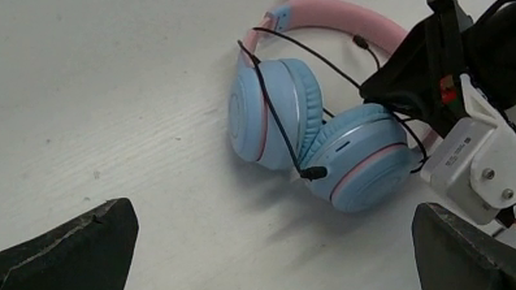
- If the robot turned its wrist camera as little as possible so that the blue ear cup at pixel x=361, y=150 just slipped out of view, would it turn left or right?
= left
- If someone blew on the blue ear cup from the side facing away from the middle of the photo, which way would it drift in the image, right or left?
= left
